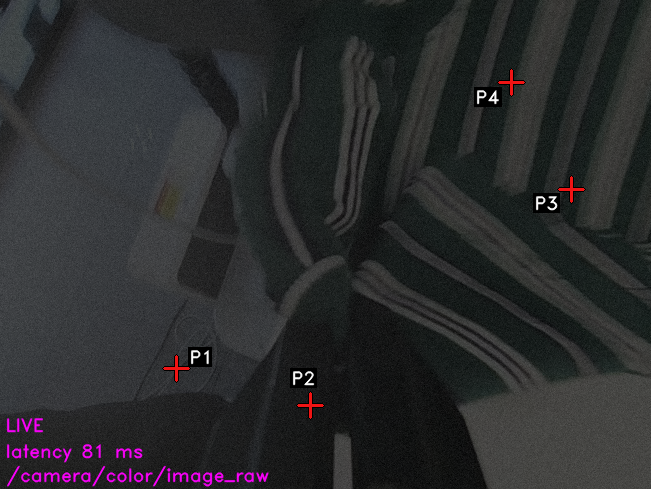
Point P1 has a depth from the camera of 103.3 centimetres.
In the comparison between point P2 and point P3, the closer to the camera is point P2.
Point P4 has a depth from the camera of 15.2 centimetres.
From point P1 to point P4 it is 106.7 centimetres.
